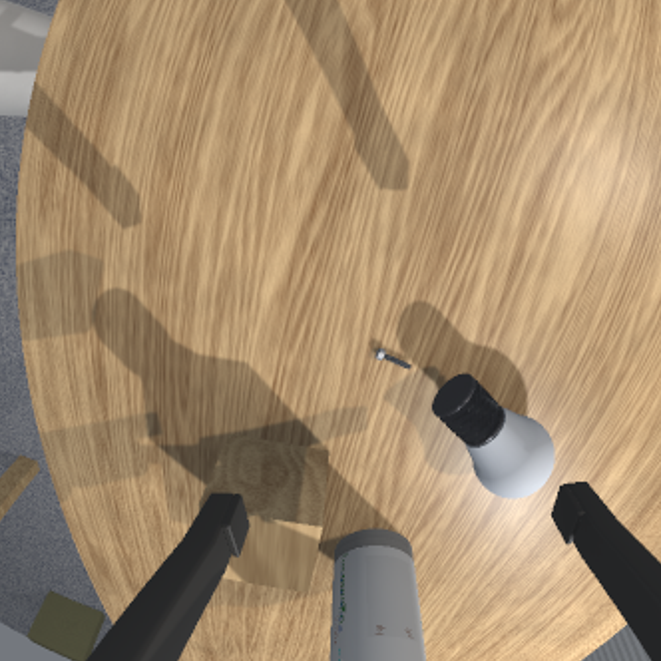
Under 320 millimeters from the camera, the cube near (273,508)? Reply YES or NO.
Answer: YES
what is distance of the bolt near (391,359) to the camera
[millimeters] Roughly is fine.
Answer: 185 millimeters
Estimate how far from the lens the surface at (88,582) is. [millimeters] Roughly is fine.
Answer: 1753 millimeters
